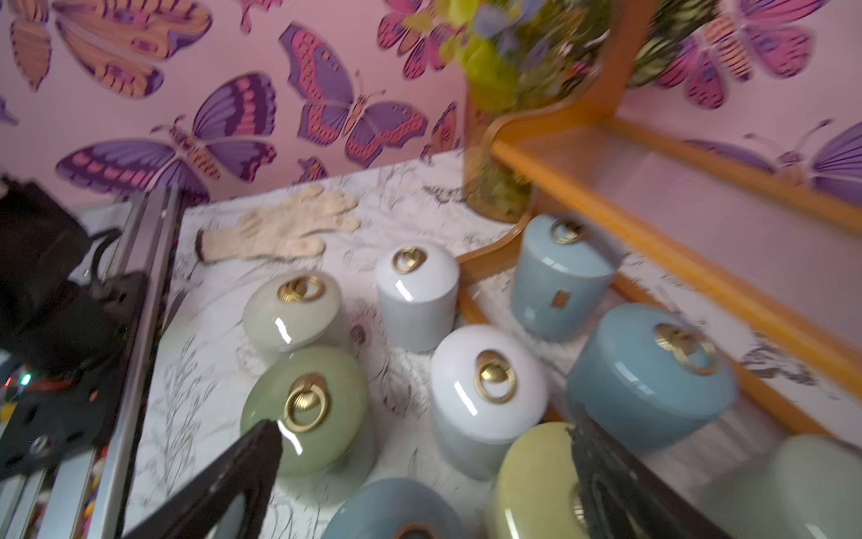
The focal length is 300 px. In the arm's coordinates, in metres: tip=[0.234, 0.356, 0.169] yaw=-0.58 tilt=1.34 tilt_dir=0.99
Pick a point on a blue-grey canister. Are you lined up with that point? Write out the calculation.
Blue-grey canister: at (387, 508)
Where the gripper would land if lowered vertically: (424, 508)
Gap right in the picture ≈ -0.017 m
Gap up in the picture ≈ -0.001 m
Picture right, in the arm's axes = (cos(yaw), sin(yaw)) = (cos(-0.58), sin(-0.58)) = (0.836, -0.548)
Picture up, in the arm's axes = (-sin(yaw), cos(yaw)) = (0.548, 0.836)
Move = gap right × picture right + gap up × picture up = -0.017 × (0.836, -0.548) + (-0.001) × (0.548, 0.836) = (-0.015, 0.008) m
Goal = tip + move = (0.234, 0.356) + (-0.015, 0.008) = (0.219, 0.364) m
Distance to move = √((-0.015)² + 0.008²) = 0.017 m
Lined up (within 0.02 m)? 0.017 < 0.02, so yes
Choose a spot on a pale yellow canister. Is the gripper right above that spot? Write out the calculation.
Pale yellow canister: at (526, 481)
Where the gripper would land if lowered vertically: (424, 508)
Gap right in the picture ≈ 0.049 m
Gap up in the picture ≈ 0.009 m
Picture right, in the arm's axes = (cos(yaw), sin(yaw)) = (cos(-0.58), sin(-0.58)) = (0.836, -0.548)
Picture up, in the arm's axes = (-sin(yaw), cos(yaw)) = (0.548, 0.836)
Move = gap right × picture right + gap up × picture up = 0.049 × (0.836, -0.548) + 0.009 × (0.548, 0.836) = (0.046, -0.019) m
Goal = tip + move = (0.234, 0.356) + (0.046, -0.019) = (0.280, 0.337) m
Distance to move = √(0.046² + (-0.019)²) = 0.050 m
Lined up (within 0.02 m)? 0.050 ≥ 0.02, so no
